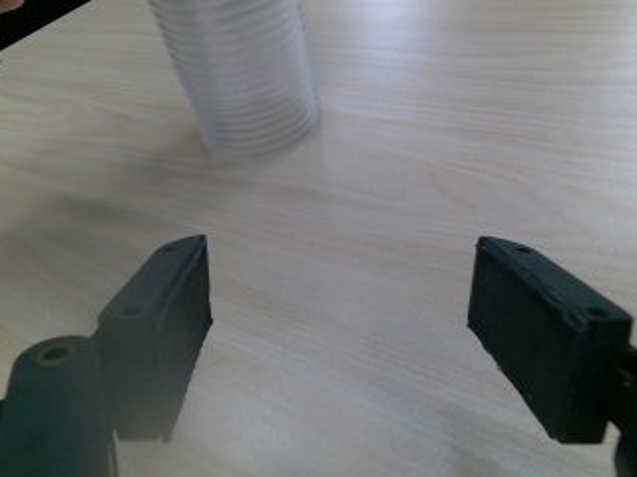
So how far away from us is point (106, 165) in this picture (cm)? Around 25.6 cm.
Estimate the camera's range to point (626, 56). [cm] About 24.1 cm from the camera.
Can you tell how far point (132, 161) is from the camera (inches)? 10.0 in, roughly.
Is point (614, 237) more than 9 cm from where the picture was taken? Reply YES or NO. YES.
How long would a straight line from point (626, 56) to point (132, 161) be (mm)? ~284 mm
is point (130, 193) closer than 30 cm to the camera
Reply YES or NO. YES.
